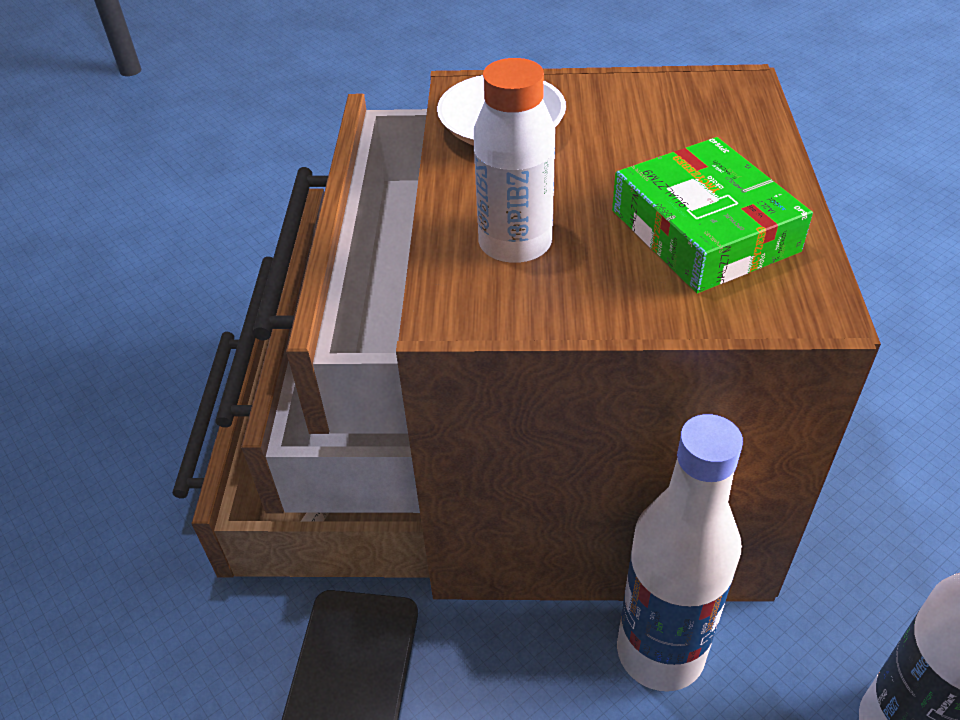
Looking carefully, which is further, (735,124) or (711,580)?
(735,124)

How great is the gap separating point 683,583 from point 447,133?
321 mm

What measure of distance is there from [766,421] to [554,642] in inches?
9.12

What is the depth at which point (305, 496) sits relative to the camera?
23.00 inches

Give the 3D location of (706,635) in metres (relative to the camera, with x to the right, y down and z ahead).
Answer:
(0.138, 0.168, 0.551)

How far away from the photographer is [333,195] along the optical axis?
575 mm

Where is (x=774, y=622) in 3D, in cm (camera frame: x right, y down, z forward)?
(20.5, 18.2, 62.9)

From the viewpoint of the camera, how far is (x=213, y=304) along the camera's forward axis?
87.5 cm

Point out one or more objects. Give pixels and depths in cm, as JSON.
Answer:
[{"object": "box", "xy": [710, 213], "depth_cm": 48.7}]

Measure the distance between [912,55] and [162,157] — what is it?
0.94 metres

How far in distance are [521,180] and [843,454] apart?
1.340 ft

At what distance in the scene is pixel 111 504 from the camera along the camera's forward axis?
2.356 feet

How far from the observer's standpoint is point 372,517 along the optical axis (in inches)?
27.09

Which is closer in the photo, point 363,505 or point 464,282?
point 464,282

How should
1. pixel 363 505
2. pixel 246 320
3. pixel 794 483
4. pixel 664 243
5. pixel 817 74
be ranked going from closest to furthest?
pixel 664 243 → pixel 794 483 → pixel 363 505 → pixel 246 320 → pixel 817 74

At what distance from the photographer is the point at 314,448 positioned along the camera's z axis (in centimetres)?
55.8

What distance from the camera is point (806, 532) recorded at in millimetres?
678

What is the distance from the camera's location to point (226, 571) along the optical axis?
65.2 cm
